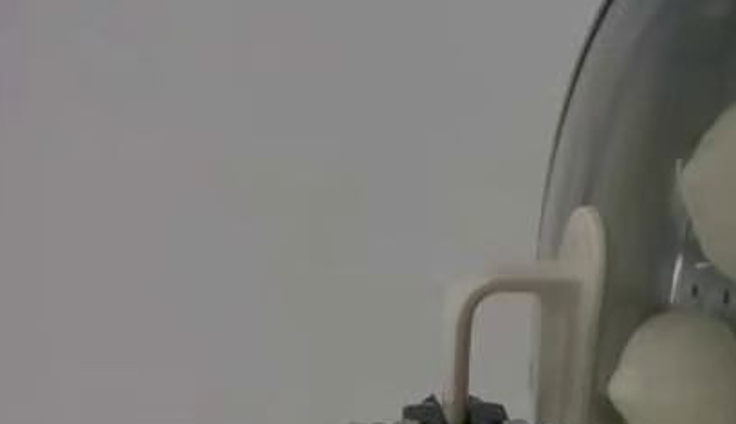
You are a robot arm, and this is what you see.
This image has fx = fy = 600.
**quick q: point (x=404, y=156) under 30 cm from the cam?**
no

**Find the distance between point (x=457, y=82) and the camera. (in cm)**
That's 49.6 cm.

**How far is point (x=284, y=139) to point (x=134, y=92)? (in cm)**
Somewhere around 12.0 cm.

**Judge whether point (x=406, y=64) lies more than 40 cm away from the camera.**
yes

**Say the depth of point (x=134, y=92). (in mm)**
494 mm or so.

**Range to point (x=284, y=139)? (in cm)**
Point (x=284, y=139) sits about 49.5 cm away.

